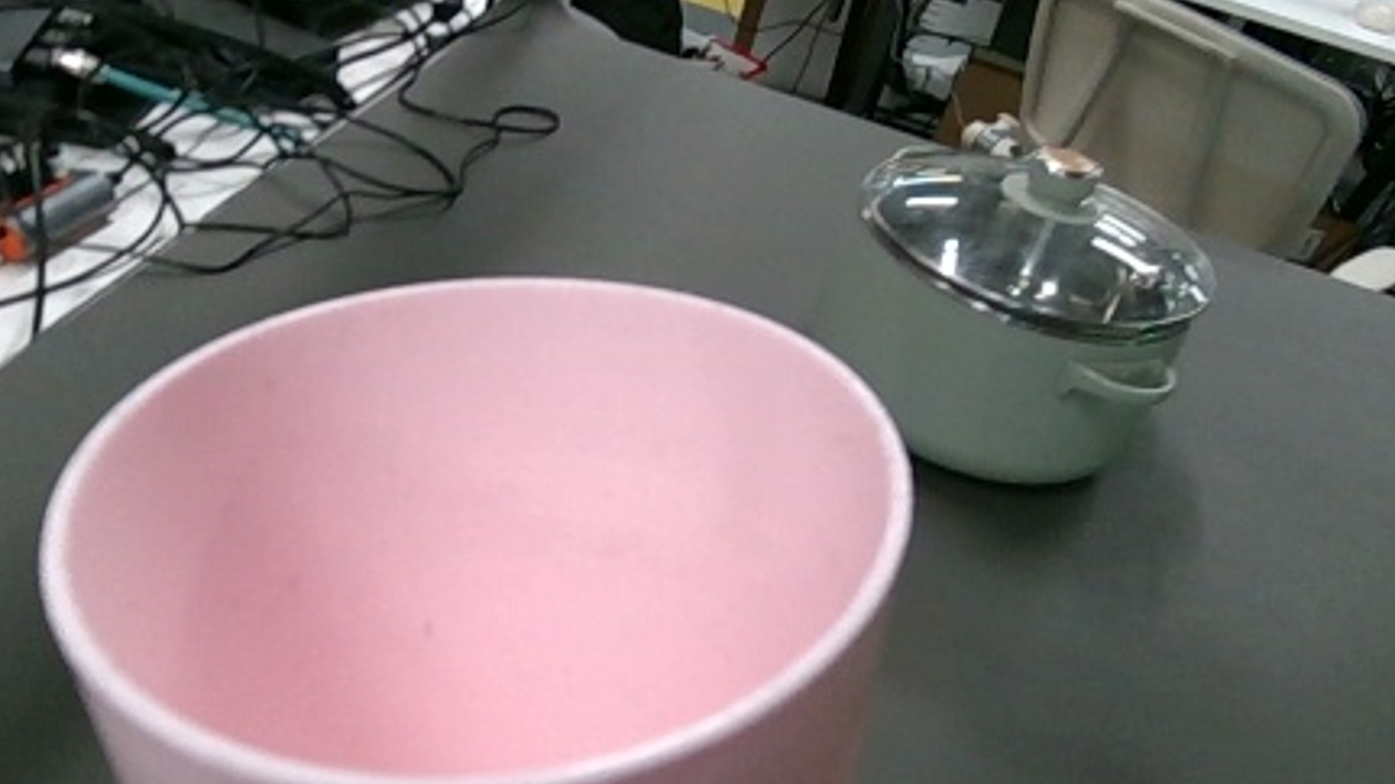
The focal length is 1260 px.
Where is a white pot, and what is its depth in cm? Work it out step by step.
Pixel: (1014, 338)
Edges: (949, 464), (1061, 170)
Size in the image = sqrt((1061 - 949)**2 + (464 - 170)**2) = 315 px
True size ~ 20.2 cm
Depth = focal length * true size / size in the image = 1260 * 20.2 / 315 = 80.8 cm
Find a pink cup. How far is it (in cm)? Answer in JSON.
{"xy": [467, 597], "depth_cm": 14.8}
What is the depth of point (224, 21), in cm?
112.0
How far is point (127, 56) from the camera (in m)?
0.975
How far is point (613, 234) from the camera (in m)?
1.019
